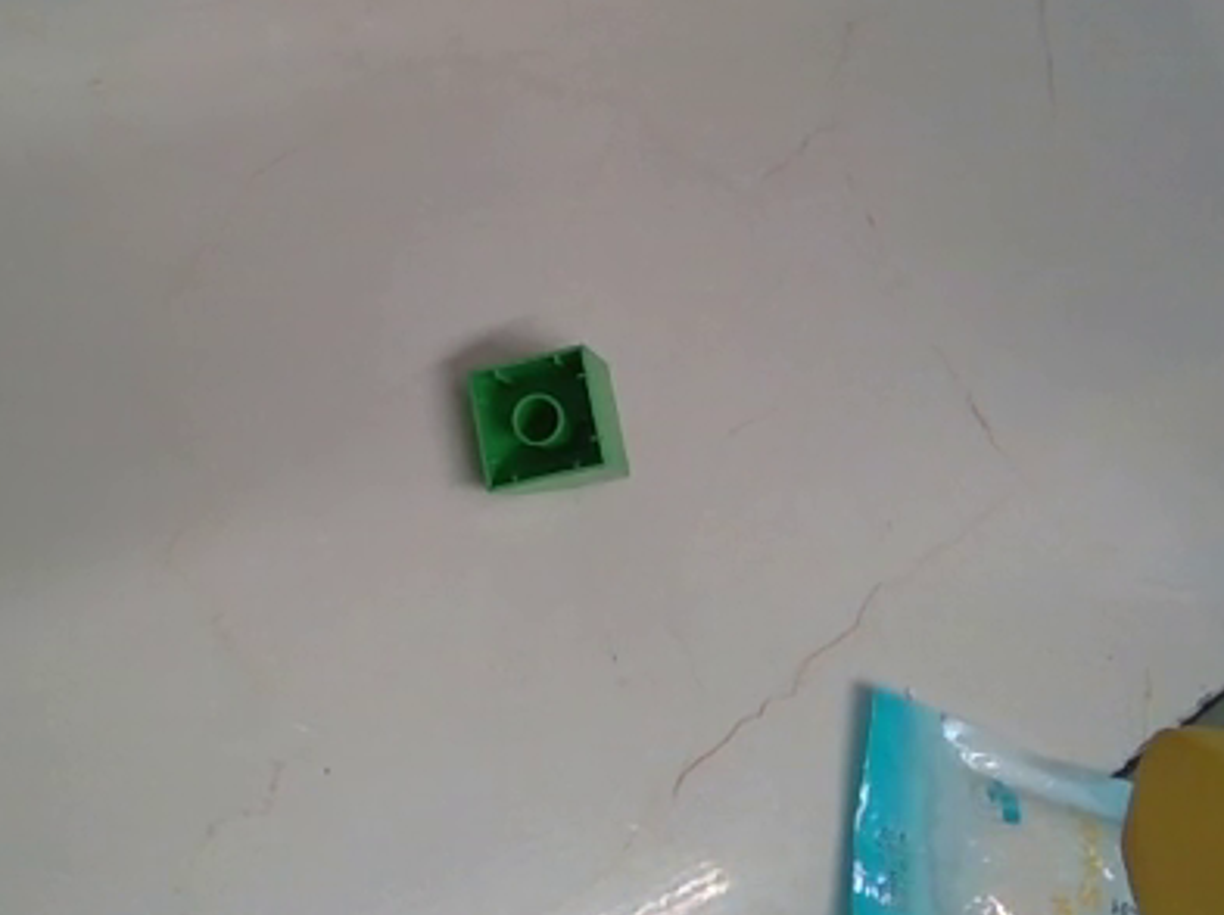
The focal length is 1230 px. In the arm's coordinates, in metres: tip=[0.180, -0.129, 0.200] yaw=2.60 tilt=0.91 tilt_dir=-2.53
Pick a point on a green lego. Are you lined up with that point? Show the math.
Green lego: at (543, 415)
Going straight down, the gripper lands at: (93, 801)
Error right in the picture ~ 0.100 m
Error up in the picture ~ 0.093 m
Picture right, in the arm's axes = (cos(yaw), sin(yaw)) = (cos(2.60), sin(2.60)) = (-0.857, 0.516)
Picture up, in the arm's axes = (-sin(yaw), cos(yaw)) = (-0.516, -0.857)
Move = error right * picture right + error up * picture up = 0.100 * (-0.857, 0.516) + 0.093 * (-0.516, -0.857) = (-0.134, -0.028) m
Goal = tip + move = (0.180, -0.129) + (-0.134, -0.028) = (0.046, -0.157) m
Distance to move = sqrt((-0.134)**2 + (-0.028)**2) = 0.137 m
Lined up (within 0.02 m)? 0.137 >= 0.02, so no
